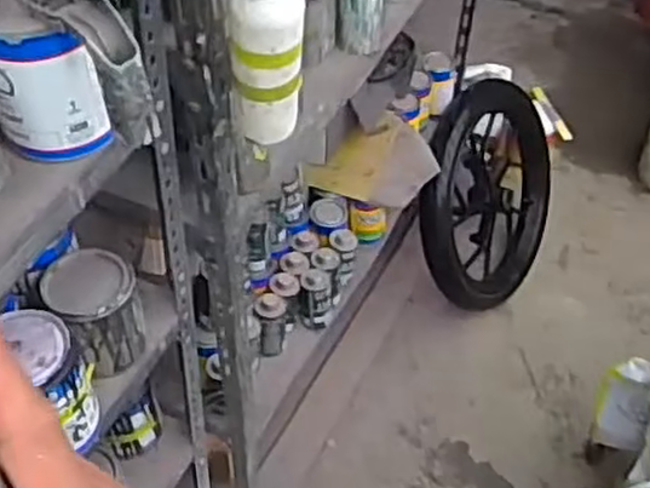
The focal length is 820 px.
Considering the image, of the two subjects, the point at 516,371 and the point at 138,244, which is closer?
the point at 138,244

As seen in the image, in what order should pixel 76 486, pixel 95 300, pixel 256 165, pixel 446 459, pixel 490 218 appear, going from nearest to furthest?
pixel 76 486
pixel 95 300
pixel 256 165
pixel 446 459
pixel 490 218

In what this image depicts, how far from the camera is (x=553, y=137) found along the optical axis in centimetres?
233.9

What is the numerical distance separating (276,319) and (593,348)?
2.946 ft

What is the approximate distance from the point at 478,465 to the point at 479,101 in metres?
0.86

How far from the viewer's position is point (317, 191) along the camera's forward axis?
1561mm

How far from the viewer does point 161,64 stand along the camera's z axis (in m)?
0.75

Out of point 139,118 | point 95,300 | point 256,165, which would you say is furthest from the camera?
point 256,165

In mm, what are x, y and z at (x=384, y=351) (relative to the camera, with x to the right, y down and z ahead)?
(139, 255, 1932)

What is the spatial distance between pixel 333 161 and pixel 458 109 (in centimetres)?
36.7

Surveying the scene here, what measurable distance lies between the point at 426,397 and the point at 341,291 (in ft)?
1.54

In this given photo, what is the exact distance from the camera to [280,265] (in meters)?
1.45

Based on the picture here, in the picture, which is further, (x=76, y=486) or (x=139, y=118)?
(x=139, y=118)

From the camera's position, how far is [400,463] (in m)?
1.78

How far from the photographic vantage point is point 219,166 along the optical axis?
0.89 meters

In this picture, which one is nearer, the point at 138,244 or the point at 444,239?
the point at 138,244

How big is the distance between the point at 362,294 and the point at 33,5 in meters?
1.46

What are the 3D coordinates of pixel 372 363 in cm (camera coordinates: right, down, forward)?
(10.9, 28.0, 190.9)

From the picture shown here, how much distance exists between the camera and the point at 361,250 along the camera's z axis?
1620mm

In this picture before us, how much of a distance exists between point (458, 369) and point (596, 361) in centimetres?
32.0

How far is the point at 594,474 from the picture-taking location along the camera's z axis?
1.74 m

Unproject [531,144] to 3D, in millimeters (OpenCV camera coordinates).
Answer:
(517, -246, 2081)

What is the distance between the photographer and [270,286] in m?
1.43
